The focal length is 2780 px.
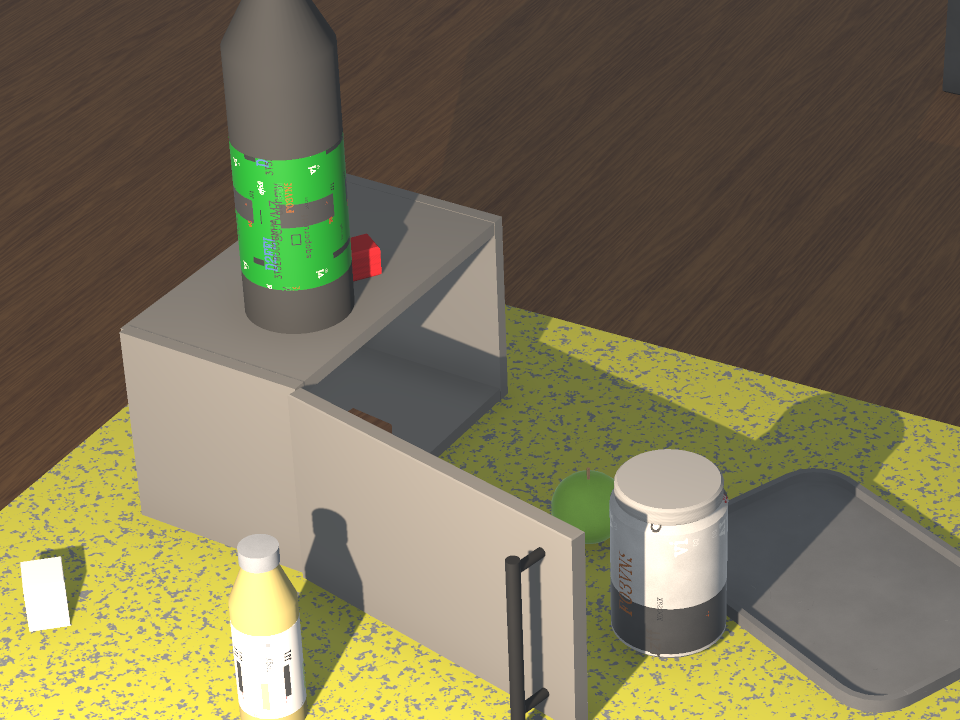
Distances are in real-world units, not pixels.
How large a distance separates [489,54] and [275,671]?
2.867 m

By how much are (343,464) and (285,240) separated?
0.182 m

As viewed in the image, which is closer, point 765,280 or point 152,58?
point 765,280

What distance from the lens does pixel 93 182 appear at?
4448mm

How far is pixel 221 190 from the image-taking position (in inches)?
173.66

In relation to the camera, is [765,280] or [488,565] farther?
[765,280]

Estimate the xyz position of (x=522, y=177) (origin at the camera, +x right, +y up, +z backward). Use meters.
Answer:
(0.067, 0.289, -4.413)

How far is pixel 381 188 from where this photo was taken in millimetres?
2382

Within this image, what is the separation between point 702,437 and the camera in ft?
7.750

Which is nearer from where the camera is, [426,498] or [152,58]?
[426,498]

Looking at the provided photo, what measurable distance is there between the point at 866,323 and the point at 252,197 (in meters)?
2.017

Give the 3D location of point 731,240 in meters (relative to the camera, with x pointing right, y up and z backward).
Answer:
(0.382, 0.181, -4.224)

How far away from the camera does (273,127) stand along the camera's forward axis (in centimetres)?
209.1

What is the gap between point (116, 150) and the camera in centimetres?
453.6

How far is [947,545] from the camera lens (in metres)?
2.203

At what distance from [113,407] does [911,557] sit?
1.894m

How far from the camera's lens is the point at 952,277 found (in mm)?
4111
